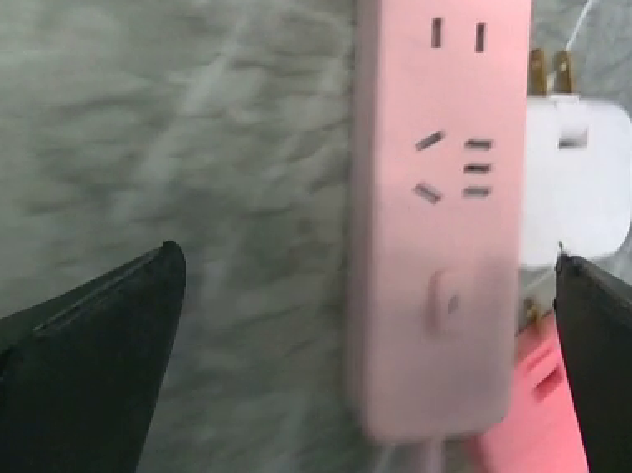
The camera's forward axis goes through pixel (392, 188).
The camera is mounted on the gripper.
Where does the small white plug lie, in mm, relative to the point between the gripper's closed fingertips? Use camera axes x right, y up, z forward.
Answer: (70, 35, 73)
